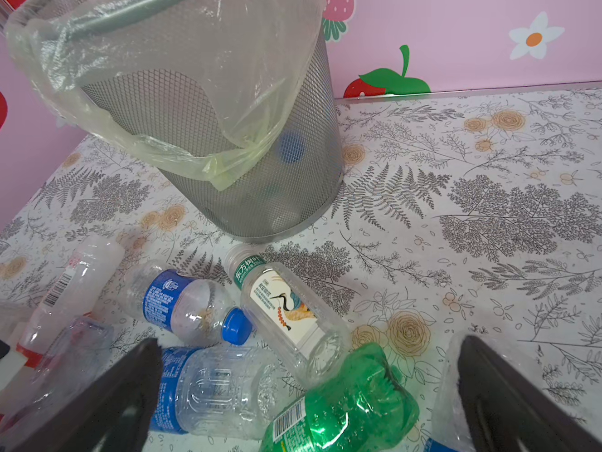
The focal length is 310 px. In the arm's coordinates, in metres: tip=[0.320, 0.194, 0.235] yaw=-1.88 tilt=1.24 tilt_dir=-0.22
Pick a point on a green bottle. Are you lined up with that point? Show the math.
Green bottle: at (353, 418)
Going straight down, the gripper lands at: (368, 430)
Gap right in the image ≈ -0.009 m
Gap up in the image ≈ 0.005 m
Image right, in the arm's axes = (cos(yaw), sin(yaw)) = (cos(-1.88), sin(-1.88)) = (-0.304, -0.953)
Image up, in the arm's axes = (-sin(yaw), cos(yaw)) = (0.953, -0.304)
Move = gap right * image right + gap up * image up = -0.009 * (-0.304, -0.953) + 0.005 * (0.953, -0.304) = (0.008, 0.007) m
New position = tip + move = (0.320, 0.194) + (0.008, 0.007) = (0.328, 0.201) m
Distance to move = sqrt(0.008^2 + 0.007^2) = 0.011 m
Lined up (within 0.02 m)? 0.011 < 0.02, so yes
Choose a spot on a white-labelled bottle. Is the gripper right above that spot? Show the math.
White-labelled bottle: at (302, 327)
Going straight down, the gripper lands at: (368, 430)
Gap right in the image ≈ -0.044 m
Gap up in the image ≈ 0.063 m
Image right, in the arm's axes = (cos(yaw), sin(yaw)) = (cos(-1.88), sin(-1.88)) = (-0.304, -0.953)
Image up, in the arm's axes = (-sin(yaw), cos(yaw)) = (0.953, -0.304)
Move = gap right * image right + gap up * image up = -0.044 * (-0.304, -0.953) + 0.063 * (0.953, -0.304) = (0.073, 0.023) m
New position = tip + move = (0.320, 0.194) + (0.073, 0.023) = (0.393, 0.217) m
Distance to move = sqrt(0.073^2 + 0.023^2) = 0.077 m
Lined up (within 0.02 m)? 0.077 >= 0.02, so no
